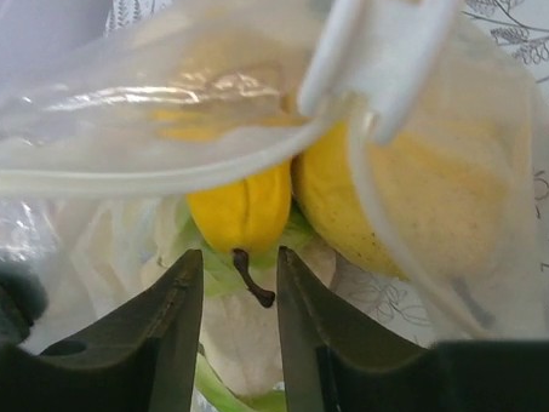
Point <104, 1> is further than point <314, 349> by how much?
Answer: Relative to the camera, point <104, 1> is deeper than point <314, 349> by 0.422m.
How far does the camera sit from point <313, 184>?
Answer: Point <313, 184> has a depth from the camera of 0.170m.
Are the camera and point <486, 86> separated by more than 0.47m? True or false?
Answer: False.
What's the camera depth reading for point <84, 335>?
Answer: The image puts point <84, 335> at a depth of 0.080m.
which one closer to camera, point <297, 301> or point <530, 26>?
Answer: Comparing how far point <297, 301> and point <530, 26> are from the camera, the nearer is point <297, 301>.
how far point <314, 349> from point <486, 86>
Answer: The vector from point <314, 349> to point <486, 86> has a length of 0.153m.
